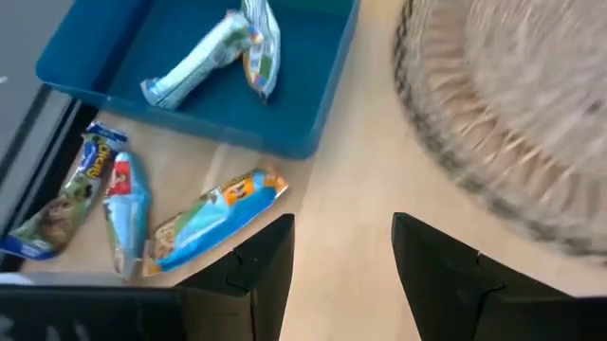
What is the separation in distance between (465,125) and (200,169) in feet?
0.783

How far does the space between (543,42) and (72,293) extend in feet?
1.194

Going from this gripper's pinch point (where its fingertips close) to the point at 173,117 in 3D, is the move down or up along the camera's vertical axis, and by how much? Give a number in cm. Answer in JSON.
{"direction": "up", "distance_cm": 6.4}

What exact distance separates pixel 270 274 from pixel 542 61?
0.317 meters

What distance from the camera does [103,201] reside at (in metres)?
0.264

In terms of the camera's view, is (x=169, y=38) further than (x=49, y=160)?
Yes

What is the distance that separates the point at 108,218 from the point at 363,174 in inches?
8.57

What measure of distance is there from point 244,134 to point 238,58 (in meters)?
0.130

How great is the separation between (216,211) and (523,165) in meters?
0.250

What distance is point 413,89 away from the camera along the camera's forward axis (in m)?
0.279

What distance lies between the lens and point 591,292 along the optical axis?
0.712 ft

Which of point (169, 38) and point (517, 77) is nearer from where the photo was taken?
point (517, 77)

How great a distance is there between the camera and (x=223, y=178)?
0.918ft

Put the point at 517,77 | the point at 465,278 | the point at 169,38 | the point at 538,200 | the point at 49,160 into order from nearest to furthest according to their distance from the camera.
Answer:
1. the point at 465,278
2. the point at 538,200
3. the point at 517,77
4. the point at 49,160
5. the point at 169,38

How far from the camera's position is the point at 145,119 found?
0.945 feet

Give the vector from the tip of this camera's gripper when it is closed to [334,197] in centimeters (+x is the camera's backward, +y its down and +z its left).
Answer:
(-15.2, 0.1, -1.4)

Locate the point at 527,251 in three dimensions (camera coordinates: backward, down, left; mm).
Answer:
(-230, 59, -167)

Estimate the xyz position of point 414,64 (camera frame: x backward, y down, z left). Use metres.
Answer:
(-0.286, -0.102, -0.102)

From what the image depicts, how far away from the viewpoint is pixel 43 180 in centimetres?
28.6

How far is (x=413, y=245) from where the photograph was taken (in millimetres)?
82

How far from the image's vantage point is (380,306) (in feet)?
0.761

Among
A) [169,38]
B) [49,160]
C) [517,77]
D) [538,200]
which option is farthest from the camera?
[169,38]

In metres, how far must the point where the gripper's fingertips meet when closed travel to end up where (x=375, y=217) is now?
0.151

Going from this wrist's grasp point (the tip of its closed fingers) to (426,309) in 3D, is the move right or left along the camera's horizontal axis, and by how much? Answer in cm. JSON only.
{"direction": "right", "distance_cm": 2.0}

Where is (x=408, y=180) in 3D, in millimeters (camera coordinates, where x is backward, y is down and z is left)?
(-258, 5, -86)

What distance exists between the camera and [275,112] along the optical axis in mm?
294

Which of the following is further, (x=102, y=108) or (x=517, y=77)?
(x=102, y=108)
